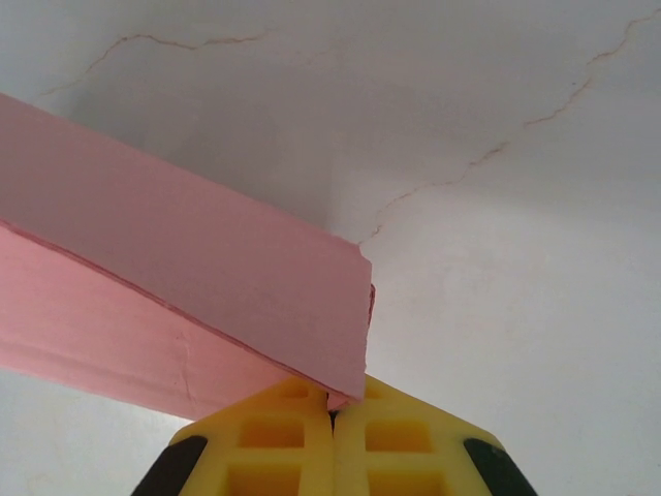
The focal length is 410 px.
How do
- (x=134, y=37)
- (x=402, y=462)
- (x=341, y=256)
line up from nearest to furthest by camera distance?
1. (x=402, y=462)
2. (x=341, y=256)
3. (x=134, y=37)

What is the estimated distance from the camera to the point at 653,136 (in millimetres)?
170

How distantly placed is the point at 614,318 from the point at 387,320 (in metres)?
0.098

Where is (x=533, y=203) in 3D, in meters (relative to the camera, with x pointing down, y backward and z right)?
(-0.020, -0.178, 0.090)

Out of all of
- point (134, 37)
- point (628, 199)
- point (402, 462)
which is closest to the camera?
point (402, 462)

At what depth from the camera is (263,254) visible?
8.3 cm

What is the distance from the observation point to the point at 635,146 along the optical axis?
17.1 cm

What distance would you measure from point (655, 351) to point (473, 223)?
9.5 cm

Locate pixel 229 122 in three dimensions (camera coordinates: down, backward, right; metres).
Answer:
(-0.061, -0.196, -0.048)

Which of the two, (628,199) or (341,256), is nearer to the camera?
(341,256)

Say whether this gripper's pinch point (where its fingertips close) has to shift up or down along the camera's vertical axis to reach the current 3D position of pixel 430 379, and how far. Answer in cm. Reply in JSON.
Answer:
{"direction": "down", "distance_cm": 2.8}

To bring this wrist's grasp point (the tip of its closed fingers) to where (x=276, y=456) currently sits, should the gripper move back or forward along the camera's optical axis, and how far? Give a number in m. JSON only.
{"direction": "back", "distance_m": 0.035}

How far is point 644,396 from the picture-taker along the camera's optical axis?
0.176 metres

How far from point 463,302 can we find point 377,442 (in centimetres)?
12.5

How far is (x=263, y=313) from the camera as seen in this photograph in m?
0.070

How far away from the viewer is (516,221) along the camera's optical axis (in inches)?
7.07

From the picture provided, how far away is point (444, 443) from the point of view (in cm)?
6.2

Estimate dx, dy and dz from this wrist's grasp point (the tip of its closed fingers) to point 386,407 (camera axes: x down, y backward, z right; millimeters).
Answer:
(-5, 20, 9)

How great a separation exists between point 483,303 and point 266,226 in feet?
0.422

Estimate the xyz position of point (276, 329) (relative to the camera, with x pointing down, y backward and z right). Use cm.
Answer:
(1.4, -6.8, -0.9)

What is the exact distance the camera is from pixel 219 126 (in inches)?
7.75

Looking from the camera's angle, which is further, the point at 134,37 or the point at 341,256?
the point at 134,37

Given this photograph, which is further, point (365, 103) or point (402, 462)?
point (365, 103)

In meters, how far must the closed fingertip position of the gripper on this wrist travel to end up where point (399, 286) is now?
0.101

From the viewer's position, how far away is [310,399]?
77mm

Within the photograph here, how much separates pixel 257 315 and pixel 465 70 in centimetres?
16.0

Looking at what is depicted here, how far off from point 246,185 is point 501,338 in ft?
0.455
